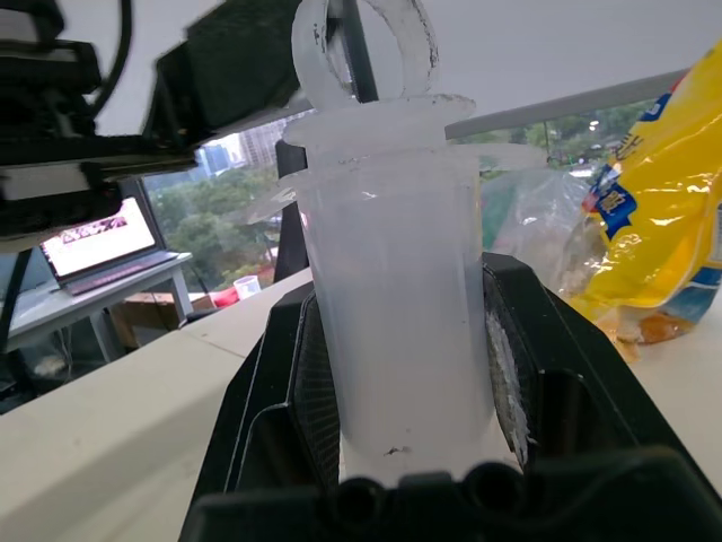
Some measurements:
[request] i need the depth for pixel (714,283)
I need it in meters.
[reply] 0.306 meters
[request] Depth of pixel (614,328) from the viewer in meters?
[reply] 0.332 meters
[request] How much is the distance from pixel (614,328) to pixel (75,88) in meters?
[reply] 0.357 meters
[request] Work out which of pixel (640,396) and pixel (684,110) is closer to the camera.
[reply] pixel (640,396)
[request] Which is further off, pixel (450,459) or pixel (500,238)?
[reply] pixel (500,238)
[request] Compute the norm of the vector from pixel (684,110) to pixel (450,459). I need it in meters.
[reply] 0.329 meters
